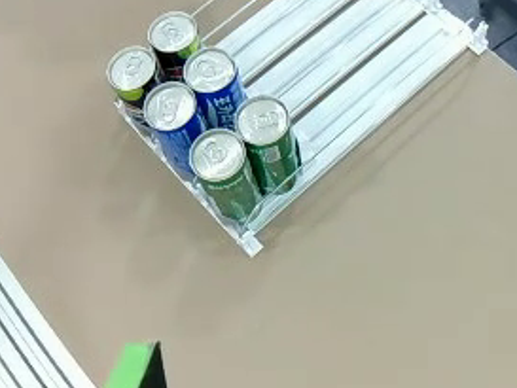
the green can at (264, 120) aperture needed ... 4.5 centimetres
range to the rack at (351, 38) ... 80.8 centimetres
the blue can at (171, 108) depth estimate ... 62.4 centimetres
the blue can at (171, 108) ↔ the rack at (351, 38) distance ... 27.2 centimetres
